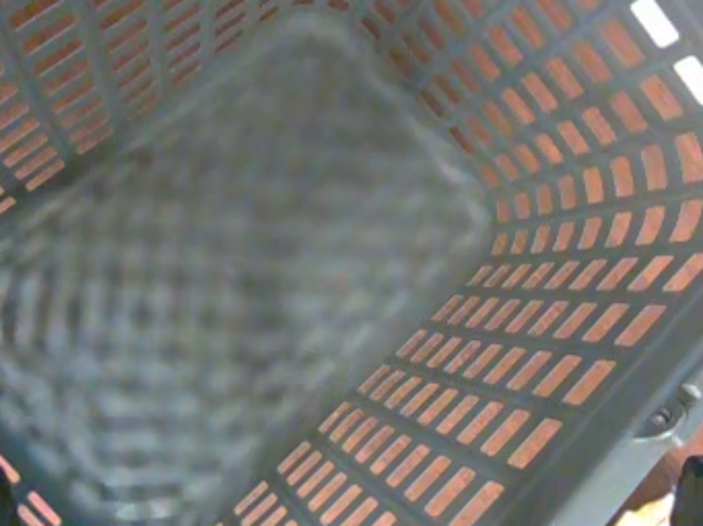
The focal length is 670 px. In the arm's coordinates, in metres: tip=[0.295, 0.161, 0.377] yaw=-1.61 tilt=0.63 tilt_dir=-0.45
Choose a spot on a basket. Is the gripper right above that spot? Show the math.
Basket: at (281, 211)
Going straight down, the gripper lands at: (193, 372)
Offset right in the picture ≈ 0.057 m
Offset up in the picture ≈ 0.111 m
Picture right, in the arm's axes = (cos(yaw), sin(yaw)) = (cos(-1.61), sin(-1.61)) = (-0.039, -0.999)
Picture up, in the arm's axes = (-sin(yaw), cos(yaw)) = (0.999, -0.039)
Move = offset right × picture right + offset up × picture up = 0.057 × (-0.039, -0.999) + 0.111 × (0.999, -0.039) = (0.109, -0.061) m
Goal = tip + move = (0.295, 0.161) + (0.109, -0.061) = (0.404, 0.100) m
Distance to move = √(0.109² + (-0.061)²) = 0.125 m
Lined up (within 0.02 m)? 0.125 ≥ 0.02, so no
